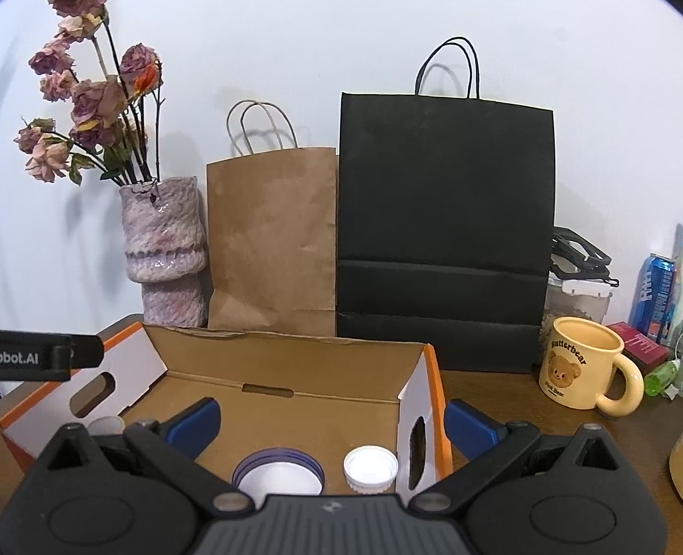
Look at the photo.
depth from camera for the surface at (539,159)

The surface at (539,159) sits about 325 millimeters away.

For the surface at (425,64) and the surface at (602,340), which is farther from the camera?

The surface at (425,64) is deeper.

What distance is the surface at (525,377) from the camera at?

Depth: 370 millimeters.

